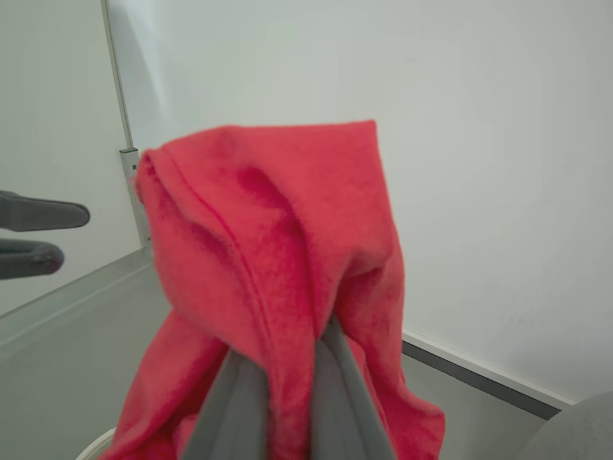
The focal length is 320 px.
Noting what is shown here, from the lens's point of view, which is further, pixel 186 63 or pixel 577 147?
pixel 186 63

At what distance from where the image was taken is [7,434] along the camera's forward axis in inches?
17.18

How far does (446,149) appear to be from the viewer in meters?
0.471

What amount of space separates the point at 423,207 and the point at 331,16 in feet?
1.071

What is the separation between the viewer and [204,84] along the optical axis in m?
0.663

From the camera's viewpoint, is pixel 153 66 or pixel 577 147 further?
pixel 153 66

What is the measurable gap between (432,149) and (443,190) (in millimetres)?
63

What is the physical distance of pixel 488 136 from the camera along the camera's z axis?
43.7 centimetres

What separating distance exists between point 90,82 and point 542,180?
2.768 ft

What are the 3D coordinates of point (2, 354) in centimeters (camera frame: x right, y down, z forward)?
(-61.4, 25.1, 57.0)

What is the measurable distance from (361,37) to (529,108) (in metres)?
0.251

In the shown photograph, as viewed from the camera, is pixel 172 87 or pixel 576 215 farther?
pixel 172 87

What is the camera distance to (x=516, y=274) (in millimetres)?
470

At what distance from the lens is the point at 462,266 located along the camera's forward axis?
1.676 feet

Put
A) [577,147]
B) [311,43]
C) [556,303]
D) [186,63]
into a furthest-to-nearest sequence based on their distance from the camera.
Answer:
[186,63], [311,43], [556,303], [577,147]

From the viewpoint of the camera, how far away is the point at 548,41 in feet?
1.225

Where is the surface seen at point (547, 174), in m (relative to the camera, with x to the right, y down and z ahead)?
(0.310, -0.071, 0.413)

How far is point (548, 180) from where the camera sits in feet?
1.361

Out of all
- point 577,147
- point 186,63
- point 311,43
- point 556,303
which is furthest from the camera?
point 186,63

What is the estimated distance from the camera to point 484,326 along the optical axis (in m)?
0.523

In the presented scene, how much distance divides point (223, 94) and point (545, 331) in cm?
70.6

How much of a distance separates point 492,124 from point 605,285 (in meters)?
0.263

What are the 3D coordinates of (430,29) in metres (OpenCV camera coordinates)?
(0.163, -0.266, 0.436)
